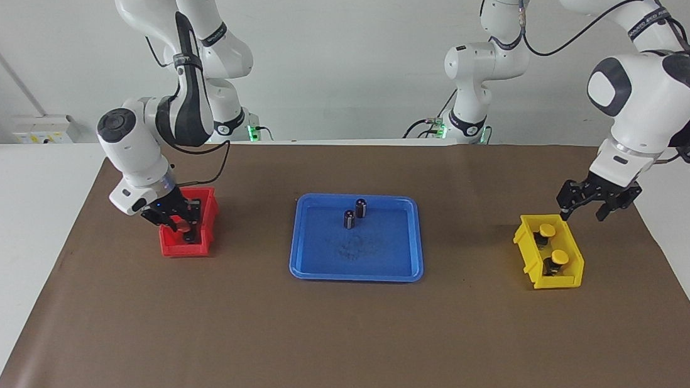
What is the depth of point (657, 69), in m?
0.583
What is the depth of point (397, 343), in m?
0.877
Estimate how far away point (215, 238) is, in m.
1.023
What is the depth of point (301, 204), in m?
1.072
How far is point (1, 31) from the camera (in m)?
1.525
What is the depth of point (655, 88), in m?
0.582
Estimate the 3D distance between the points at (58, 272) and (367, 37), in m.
1.375
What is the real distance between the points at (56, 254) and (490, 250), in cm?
112.5
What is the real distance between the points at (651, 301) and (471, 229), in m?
0.458
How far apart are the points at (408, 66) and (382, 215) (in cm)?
95.8
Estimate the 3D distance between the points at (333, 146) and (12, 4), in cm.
134.8
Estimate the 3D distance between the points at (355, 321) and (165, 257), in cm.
51.0
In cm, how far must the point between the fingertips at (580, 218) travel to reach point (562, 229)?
17.0
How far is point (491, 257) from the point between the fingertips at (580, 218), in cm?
23.6
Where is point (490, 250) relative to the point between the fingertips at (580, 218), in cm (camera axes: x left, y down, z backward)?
12.5, 8.4, -18.5
